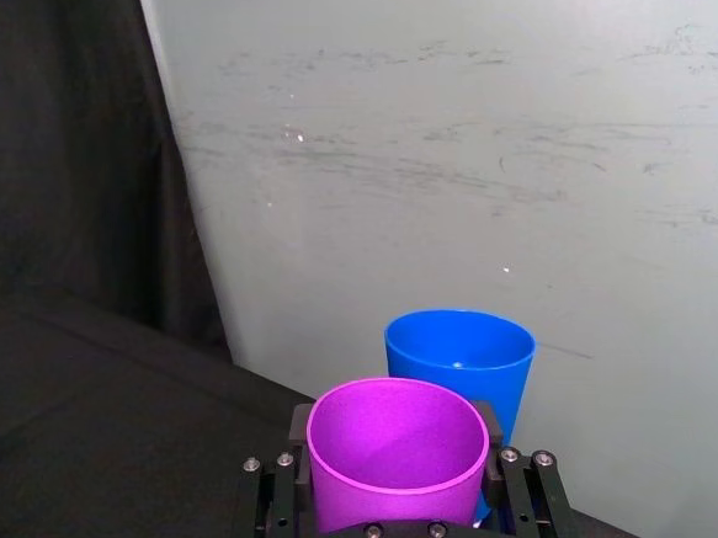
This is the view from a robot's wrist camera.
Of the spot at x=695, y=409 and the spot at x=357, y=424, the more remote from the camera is the spot at x=695, y=409.
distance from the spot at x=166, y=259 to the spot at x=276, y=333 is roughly 24.3 cm
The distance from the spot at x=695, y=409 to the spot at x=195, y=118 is 82.9 cm.
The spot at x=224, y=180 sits 84.8 cm from the camera.
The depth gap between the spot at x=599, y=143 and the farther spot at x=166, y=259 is 40.7 cm.
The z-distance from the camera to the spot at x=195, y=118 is 83.6 cm.
